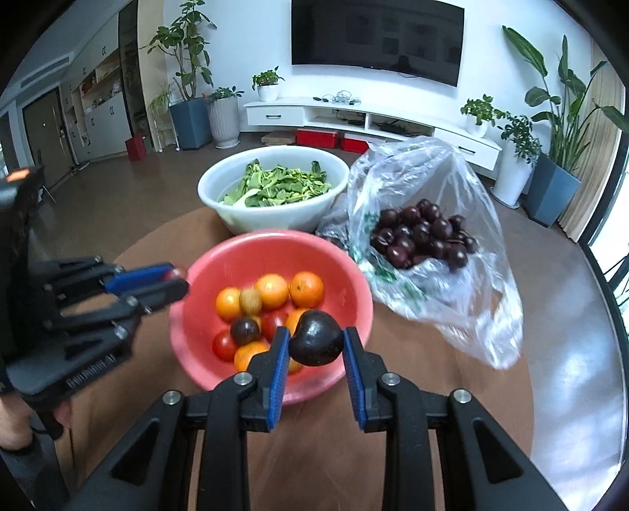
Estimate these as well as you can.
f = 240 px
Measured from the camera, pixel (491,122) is 44 inches away.
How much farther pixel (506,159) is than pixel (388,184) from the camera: 37 inches.
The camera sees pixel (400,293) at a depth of 10 inches.
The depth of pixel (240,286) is 11 inches.
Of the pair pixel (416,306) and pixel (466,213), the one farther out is pixel (466,213).
